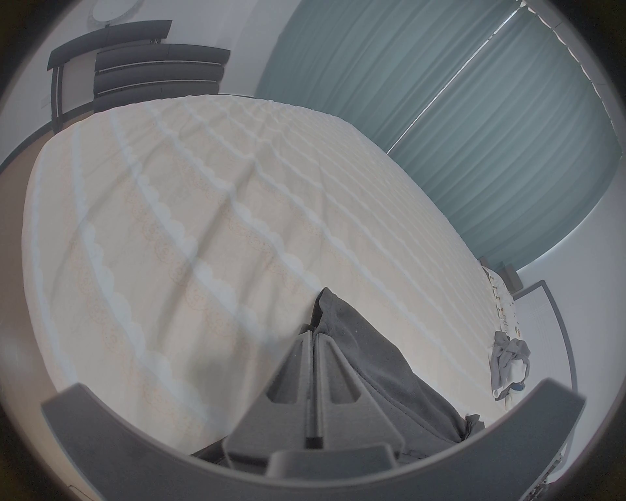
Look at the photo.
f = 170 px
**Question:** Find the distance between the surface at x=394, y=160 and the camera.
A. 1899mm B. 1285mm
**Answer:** B

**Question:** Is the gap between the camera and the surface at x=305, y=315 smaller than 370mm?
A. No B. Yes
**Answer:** B

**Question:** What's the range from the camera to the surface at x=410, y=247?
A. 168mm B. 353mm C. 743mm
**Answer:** B

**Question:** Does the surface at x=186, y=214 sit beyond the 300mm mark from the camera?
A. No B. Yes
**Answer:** A

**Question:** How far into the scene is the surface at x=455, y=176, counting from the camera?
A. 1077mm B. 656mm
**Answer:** A

